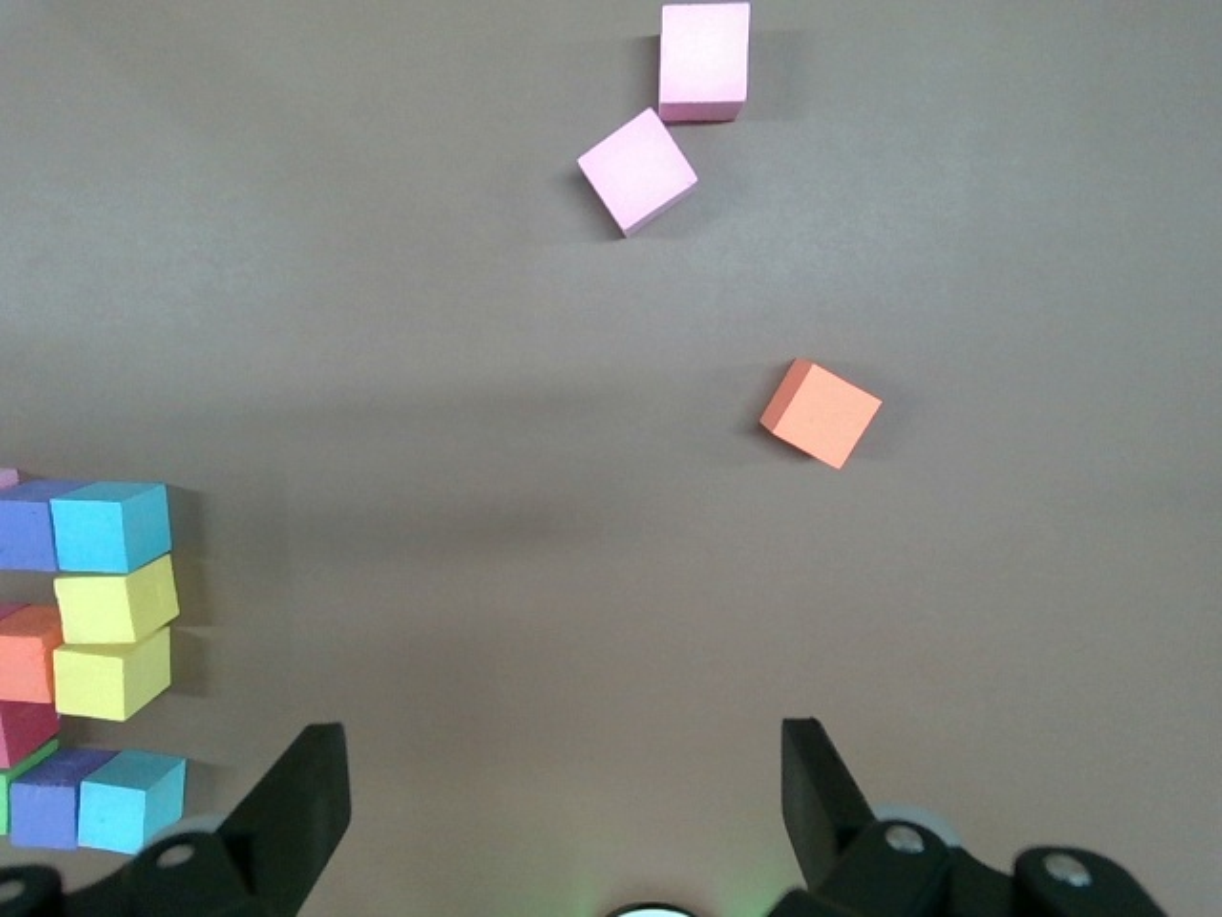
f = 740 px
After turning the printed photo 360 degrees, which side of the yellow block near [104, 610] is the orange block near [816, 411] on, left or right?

Right.

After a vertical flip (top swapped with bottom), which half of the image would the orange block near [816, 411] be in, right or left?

Right.

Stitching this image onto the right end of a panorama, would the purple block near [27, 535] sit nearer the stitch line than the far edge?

Yes.

